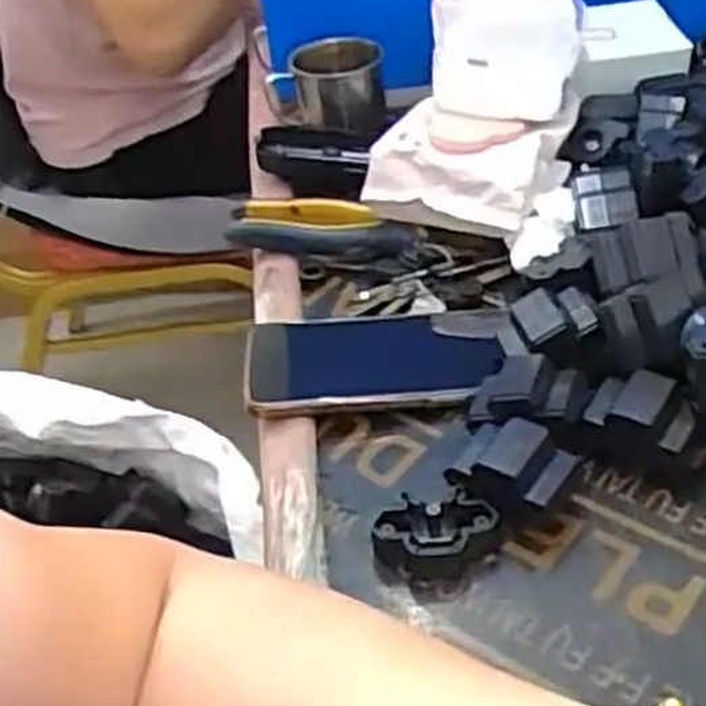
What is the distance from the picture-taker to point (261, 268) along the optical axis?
662 mm

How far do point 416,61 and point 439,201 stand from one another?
2.009 ft

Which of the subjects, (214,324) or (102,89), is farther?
(214,324)

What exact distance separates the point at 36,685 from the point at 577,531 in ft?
0.839

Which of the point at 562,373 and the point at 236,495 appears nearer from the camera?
the point at 562,373

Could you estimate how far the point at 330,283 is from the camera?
655 millimetres

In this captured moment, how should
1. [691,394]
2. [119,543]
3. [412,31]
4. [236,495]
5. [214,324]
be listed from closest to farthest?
[119,543] → [691,394] → [236,495] → [412,31] → [214,324]

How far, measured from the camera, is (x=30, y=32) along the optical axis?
1.119 m

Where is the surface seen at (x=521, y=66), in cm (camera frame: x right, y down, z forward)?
(11.1, -18.8, 64.1)

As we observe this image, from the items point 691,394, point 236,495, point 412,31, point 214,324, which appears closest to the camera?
point 691,394

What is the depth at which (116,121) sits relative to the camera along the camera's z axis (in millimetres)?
1171

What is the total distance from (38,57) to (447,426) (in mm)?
819

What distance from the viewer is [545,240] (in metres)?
0.650

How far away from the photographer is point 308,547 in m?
0.490

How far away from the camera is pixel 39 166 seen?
1.266 meters

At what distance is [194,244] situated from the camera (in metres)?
1.221

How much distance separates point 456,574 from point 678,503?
119 millimetres

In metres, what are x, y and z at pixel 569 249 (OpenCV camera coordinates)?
(0.130, -0.062, 0.586)

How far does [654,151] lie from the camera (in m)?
0.617

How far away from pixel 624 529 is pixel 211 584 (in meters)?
0.205

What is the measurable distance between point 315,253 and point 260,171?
0.110 metres

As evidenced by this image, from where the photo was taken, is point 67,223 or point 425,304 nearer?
point 425,304

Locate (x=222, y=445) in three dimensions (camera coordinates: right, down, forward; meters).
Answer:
(-0.082, 0.058, 0.626)
